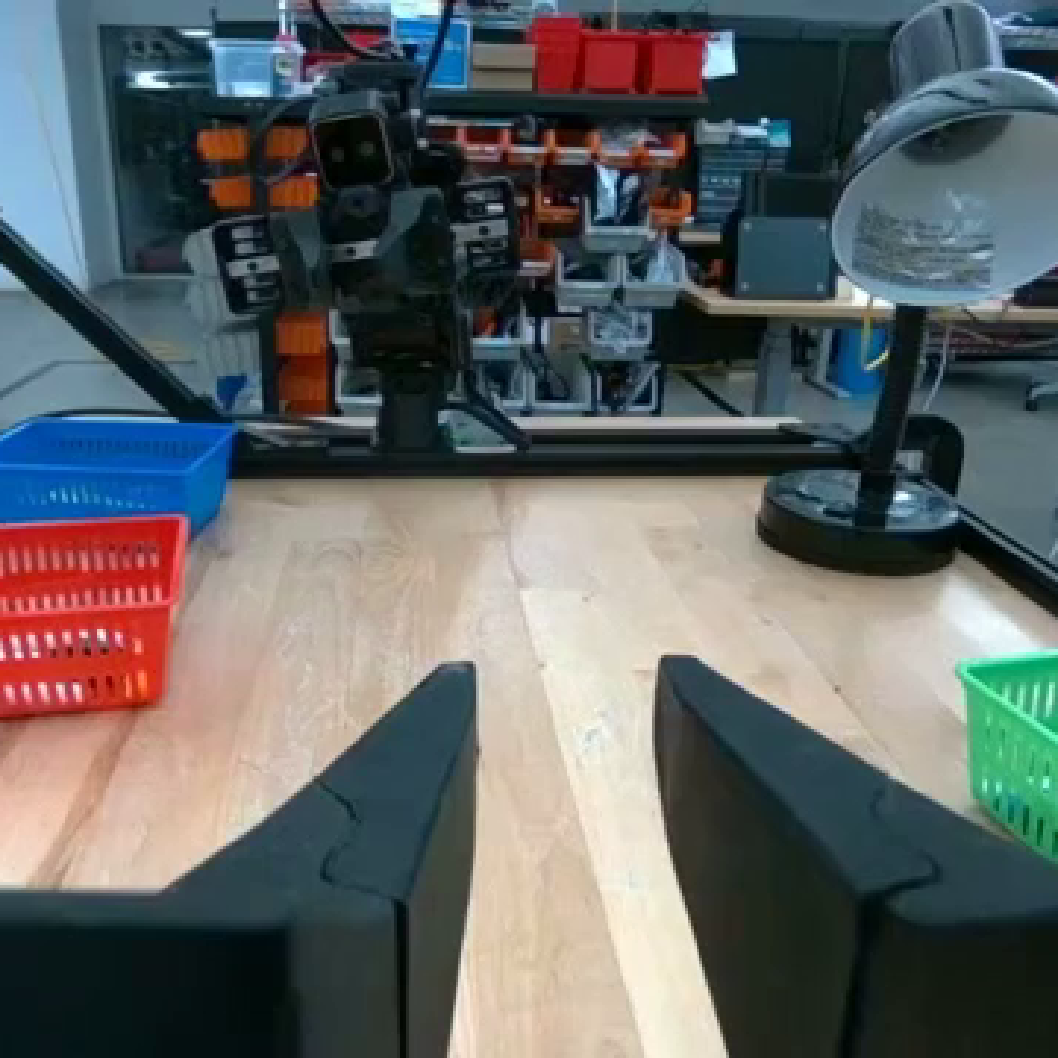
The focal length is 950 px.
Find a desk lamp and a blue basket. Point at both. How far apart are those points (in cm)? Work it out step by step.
Desk lamp: pixel (974, 204), depth ≈ 49.9 cm
Blue basket: pixel (113, 480), depth ≈ 58.3 cm
Gap across the image ≈ 50.7 cm
Depth gap = 58.3 - 49.9 = 8.4 cm
Straight-line distance = sqrt(gap across the image^2 + depth gap^2) = sqrt(50.7^2 + 8.4^2) = 51.4 cm
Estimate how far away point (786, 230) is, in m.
2.28
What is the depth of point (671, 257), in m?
2.29
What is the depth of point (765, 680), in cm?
46.9
